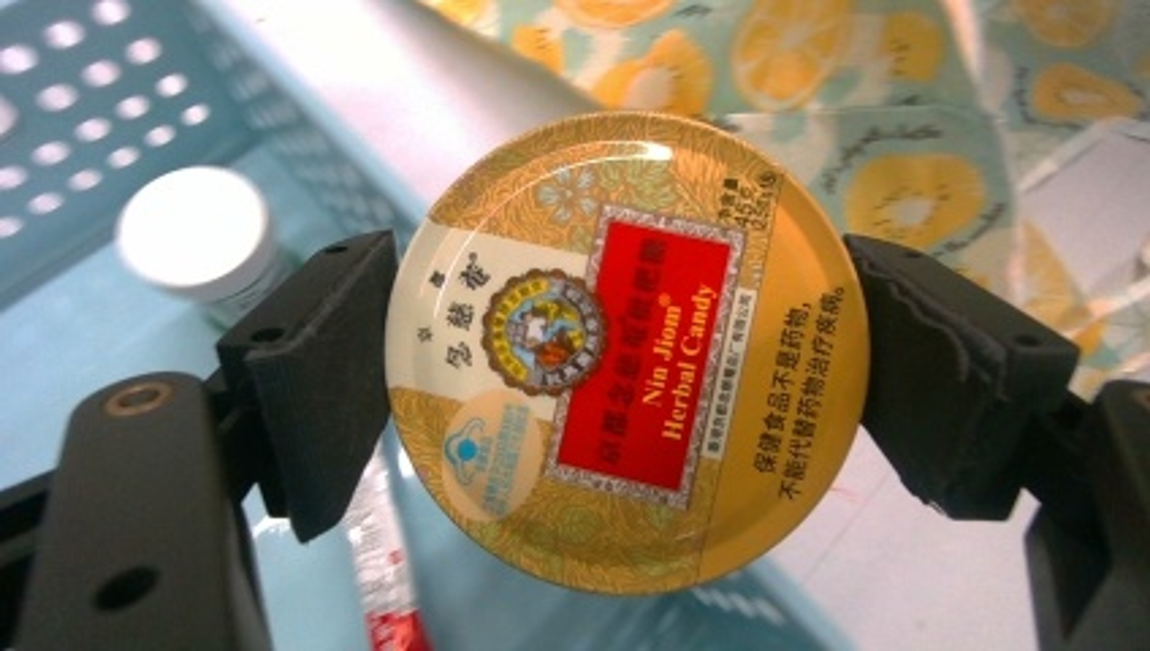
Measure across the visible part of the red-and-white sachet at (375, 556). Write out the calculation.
Real size: about 1.6 cm
Opposite edges: (353, 562), (406, 550)
Size in pixels = sqrt((406 - 353)^2 + (562 - 550)^2) = 54 px
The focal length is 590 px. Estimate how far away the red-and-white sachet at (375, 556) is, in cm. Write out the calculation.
Distance from the camera = focal length * real size / size in pixels = 590 * 1.6 / 54 = 17.5 cm
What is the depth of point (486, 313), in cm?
8.0
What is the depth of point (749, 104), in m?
0.237
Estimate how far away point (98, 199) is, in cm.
22.1
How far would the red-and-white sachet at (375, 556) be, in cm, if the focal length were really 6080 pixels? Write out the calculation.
Distance from the camera = focal length * real size / size in pixels = 6080 * 1.6 / 54 = 180.1 cm
